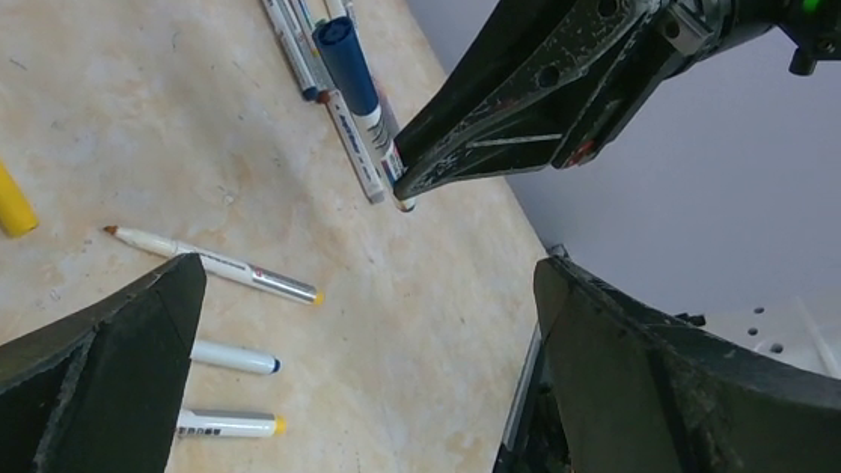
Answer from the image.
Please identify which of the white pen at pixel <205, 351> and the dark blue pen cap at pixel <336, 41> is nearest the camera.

I'd say the dark blue pen cap.

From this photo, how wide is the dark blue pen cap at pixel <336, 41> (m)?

roughly 0.011 metres

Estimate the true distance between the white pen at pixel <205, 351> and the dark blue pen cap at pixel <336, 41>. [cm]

16.4 centimetres

